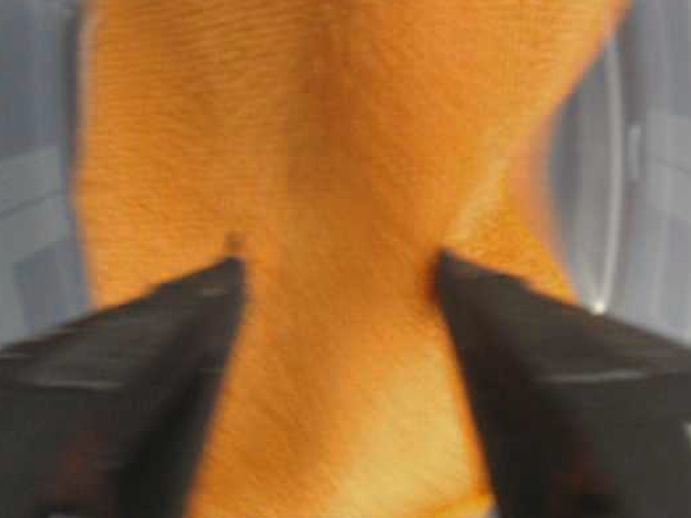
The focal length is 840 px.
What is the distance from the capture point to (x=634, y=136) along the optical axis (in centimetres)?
25.4

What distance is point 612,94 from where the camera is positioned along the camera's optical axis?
0.25 meters

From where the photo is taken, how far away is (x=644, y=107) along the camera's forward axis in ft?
0.82

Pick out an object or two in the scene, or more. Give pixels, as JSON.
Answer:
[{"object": "cloth", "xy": [346, 162]}]

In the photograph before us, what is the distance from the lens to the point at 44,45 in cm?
25.6

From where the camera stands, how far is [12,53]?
0.827ft

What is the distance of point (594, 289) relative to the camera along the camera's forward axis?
26.8cm

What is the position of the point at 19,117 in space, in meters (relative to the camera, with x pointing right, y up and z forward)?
(-0.100, 0.043, 0.258)

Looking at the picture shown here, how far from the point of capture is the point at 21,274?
0.26 metres

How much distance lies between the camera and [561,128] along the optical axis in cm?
25.8

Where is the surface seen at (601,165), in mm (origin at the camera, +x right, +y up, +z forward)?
(79, 29, 258)
